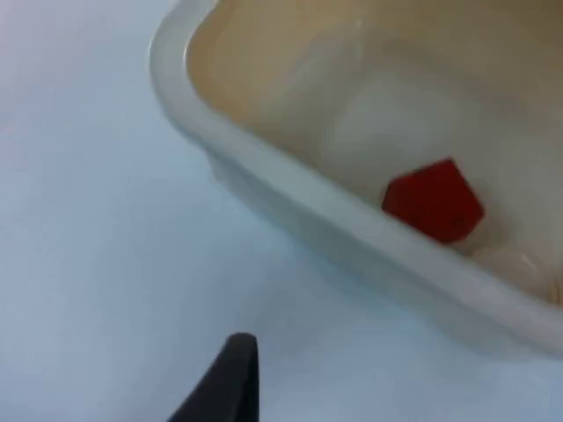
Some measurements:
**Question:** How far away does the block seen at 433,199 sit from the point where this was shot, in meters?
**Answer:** approximately 0.379 meters

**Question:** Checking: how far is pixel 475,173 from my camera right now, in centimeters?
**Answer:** approximately 44.5 centimeters

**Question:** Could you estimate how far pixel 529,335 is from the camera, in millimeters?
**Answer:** approximately 267 millimeters

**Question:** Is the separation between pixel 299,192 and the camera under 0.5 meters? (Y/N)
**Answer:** Y

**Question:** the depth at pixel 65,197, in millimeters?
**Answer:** approximately 465 millimeters

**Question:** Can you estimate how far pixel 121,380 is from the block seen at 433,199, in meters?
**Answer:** approximately 0.264 meters

